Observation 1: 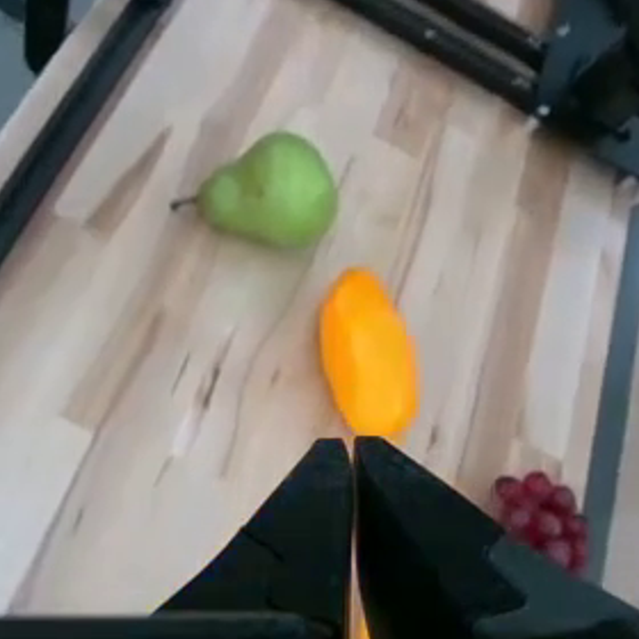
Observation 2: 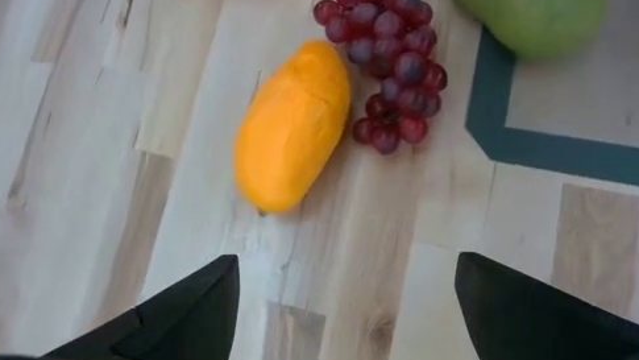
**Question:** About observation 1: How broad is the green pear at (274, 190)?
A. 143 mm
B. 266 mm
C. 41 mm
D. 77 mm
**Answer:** D. 77 mm

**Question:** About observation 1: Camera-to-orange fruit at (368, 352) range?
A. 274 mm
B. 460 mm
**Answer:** B. 460 mm

